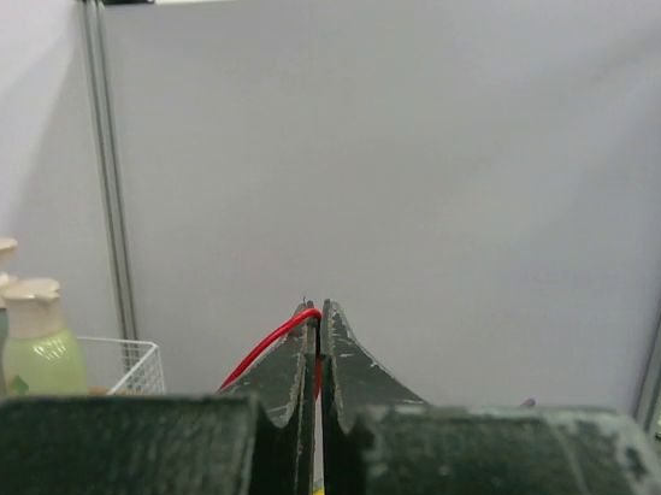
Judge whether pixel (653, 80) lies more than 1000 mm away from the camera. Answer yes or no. no
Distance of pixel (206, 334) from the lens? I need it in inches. 39.4 in
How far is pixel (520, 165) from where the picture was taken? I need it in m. 0.758 m
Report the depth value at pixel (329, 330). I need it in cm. 11.7 cm
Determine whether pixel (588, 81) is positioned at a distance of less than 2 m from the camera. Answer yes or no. yes
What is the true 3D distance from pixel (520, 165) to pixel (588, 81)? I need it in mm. 151 mm
